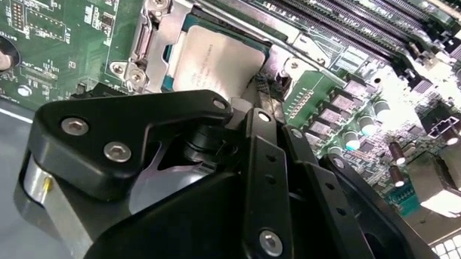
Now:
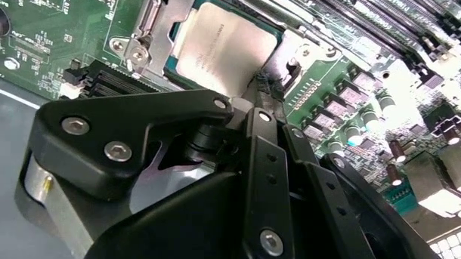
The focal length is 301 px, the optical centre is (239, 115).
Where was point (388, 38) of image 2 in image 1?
[374, 45]
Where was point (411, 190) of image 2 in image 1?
[414, 191]
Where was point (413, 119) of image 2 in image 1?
[411, 121]
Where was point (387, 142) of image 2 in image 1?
[386, 144]
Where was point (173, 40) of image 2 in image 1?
[167, 61]
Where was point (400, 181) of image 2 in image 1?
[402, 182]
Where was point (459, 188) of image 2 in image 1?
[460, 188]
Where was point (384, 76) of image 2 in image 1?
[375, 81]
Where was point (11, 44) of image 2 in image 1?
[22, 73]
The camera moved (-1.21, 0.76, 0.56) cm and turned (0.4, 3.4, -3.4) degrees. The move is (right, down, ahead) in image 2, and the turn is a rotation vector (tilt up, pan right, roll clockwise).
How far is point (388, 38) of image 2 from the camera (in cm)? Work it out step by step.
Match in image 1: (374, 45)
Lens distortion: small
With the camera's turn undone = (374, 45) rotated by (-0.4, -3.4, 3.4) degrees = (357, 56)
Parallax in x = 357 - 388 = -31 px
Pixels from centre = 357 - 239 = 118 px
Depth = (focal length * move right - pixels from centre * move ahead) / parallax = (301 * (-1.21) - 118 * 0.56) / (-31) = (-364.21 - 66.08) / (-31) = -430.29 / (-31) = 13.9 cm
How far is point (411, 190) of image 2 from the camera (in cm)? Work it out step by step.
Match in image 1: (414, 191)
Lens distortion: small
With the camera's turn undone = (414, 191) rotated by (-0.4, -3.4, 3.4) degrees = (387, 200)
Parallax in x = 387 - 411 = -24 px
Pixels from centre = 387 - 239 = 148 px
Depth = (focal length * move right - pixels from centre * move ahead) / parallax = (301 * (-1.21) - 148 * 0.56) / (-24) = (-364.21 - 82.88) / (-24) = -447.09 / (-24) = 18.6 cm
